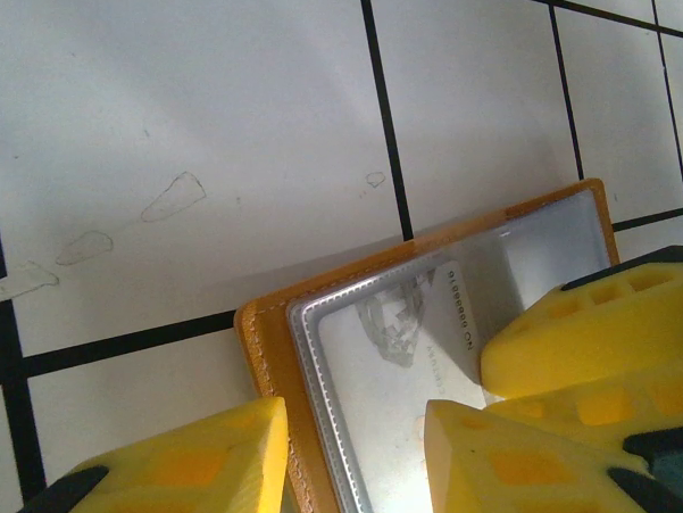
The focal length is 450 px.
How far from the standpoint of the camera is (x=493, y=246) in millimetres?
143

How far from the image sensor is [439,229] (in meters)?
0.142

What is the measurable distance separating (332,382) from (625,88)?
8.18 inches

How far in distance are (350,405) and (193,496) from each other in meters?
0.057

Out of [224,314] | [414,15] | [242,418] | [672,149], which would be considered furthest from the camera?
[672,149]

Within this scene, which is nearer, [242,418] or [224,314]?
[242,418]

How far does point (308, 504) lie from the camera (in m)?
0.102

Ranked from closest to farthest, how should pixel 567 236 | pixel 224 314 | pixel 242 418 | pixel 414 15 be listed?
pixel 242 418, pixel 224 314, pixel 414 15, pixel 567 236

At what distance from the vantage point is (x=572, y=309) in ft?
0.440

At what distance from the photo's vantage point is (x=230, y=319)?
0.345ft

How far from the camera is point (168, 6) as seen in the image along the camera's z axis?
4.10 inches

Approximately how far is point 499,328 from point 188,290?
0.095 metres

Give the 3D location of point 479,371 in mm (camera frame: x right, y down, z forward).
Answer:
(42, 35, 135)

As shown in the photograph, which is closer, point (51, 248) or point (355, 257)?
point (51, 248)

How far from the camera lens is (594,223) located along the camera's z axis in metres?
0.176

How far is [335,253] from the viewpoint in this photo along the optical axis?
0.121 meters

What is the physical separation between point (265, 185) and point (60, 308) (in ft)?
0.170

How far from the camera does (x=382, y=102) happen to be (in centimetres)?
13.5

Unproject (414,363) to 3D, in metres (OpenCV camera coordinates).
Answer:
(0.020, 0.029, 0.122)

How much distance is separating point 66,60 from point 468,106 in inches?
4.67

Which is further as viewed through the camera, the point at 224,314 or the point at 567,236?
the point at 567,236

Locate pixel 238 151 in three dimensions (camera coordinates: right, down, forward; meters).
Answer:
(-0.025, -0.025, 0.110)

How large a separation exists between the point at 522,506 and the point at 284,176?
8.8 centimetres
